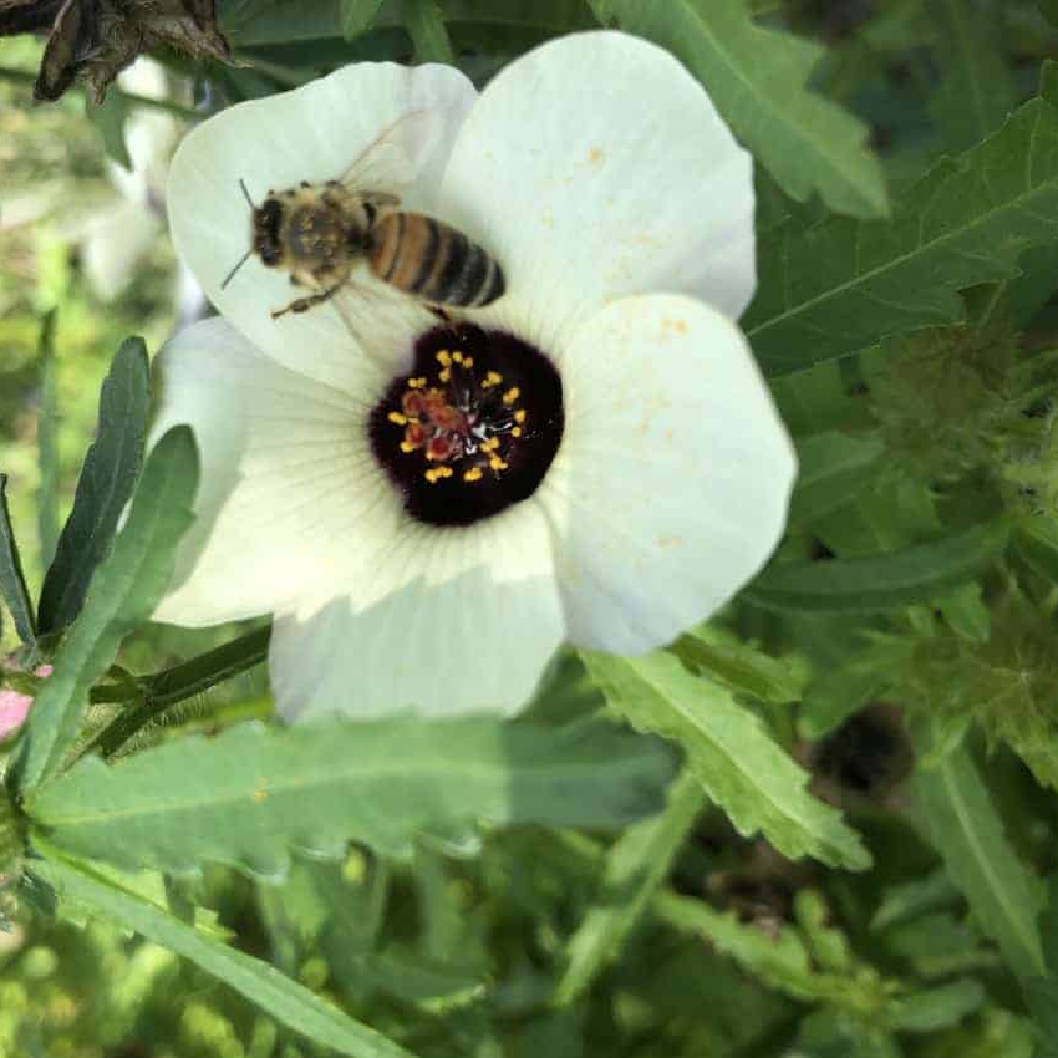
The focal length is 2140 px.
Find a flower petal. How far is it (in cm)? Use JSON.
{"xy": [661, 473], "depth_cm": 10.7}
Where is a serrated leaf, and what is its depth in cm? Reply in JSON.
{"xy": [344, 792], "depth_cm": 10.1}
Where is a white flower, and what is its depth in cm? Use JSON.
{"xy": [578, 298], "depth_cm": 11.4}
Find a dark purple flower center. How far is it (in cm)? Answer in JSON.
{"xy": [468, 423], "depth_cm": 12.4}
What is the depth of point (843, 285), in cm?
12.2
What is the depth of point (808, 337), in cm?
12.3
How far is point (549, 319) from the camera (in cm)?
11.7
